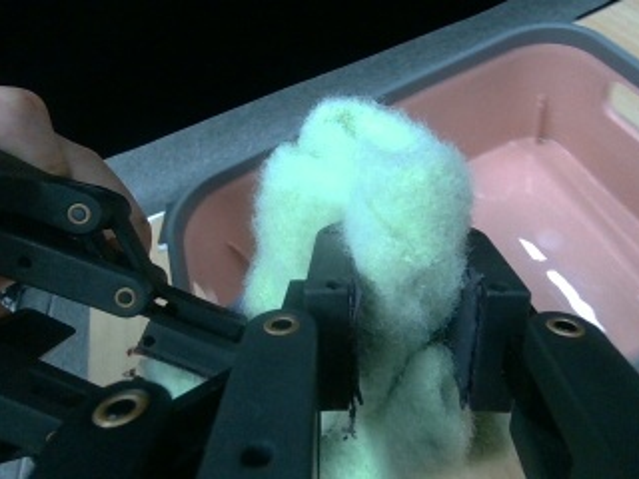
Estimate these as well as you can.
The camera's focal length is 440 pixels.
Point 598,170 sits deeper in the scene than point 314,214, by 17.9 cm.
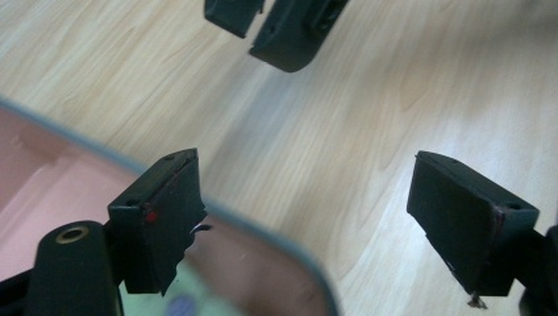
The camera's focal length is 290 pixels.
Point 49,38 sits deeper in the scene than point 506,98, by 5.6 cm.
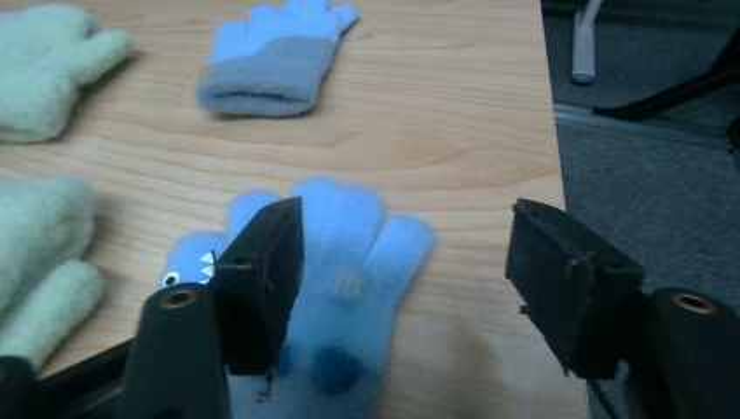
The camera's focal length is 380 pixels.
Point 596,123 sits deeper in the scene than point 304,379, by 99.9 cm.
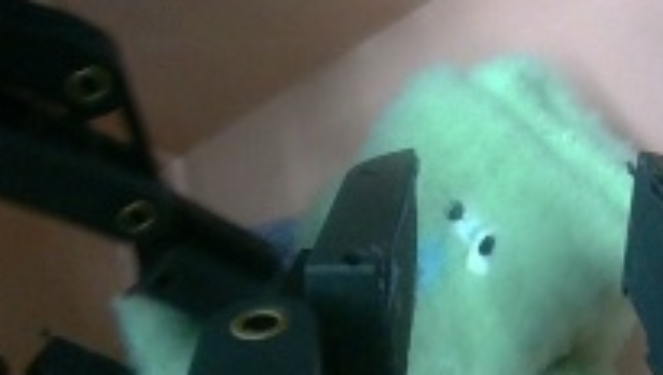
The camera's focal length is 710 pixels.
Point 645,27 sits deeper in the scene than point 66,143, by 7.6 cm.
